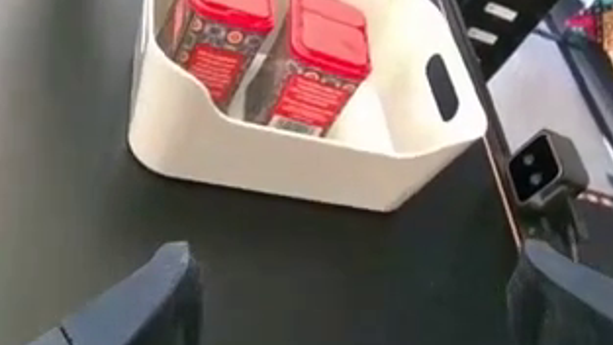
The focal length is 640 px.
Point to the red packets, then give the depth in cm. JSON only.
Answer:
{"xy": [318, 55], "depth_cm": 34.6}

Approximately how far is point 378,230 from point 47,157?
0.664ft

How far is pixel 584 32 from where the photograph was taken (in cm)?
276.8

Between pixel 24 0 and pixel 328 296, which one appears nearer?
pixel 328 296

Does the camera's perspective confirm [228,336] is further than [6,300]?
Yes

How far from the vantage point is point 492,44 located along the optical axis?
91.1cm

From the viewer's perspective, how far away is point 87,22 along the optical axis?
1.352 ft

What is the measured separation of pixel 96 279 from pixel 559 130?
7.528 feet

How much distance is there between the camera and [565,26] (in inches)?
113.61

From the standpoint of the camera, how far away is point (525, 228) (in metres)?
0.467

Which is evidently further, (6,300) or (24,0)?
(24,0)

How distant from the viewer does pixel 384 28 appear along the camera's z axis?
451mm

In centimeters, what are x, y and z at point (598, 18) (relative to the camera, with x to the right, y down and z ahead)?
(124.8, -65.8, 271.7)

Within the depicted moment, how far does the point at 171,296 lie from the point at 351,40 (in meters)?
0.299

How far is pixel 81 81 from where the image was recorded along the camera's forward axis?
0.378 m

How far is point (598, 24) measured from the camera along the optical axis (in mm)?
2707

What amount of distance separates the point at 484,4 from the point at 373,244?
22.57 inches

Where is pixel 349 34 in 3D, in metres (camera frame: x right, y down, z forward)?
(0.025, -0.080, 0.368)
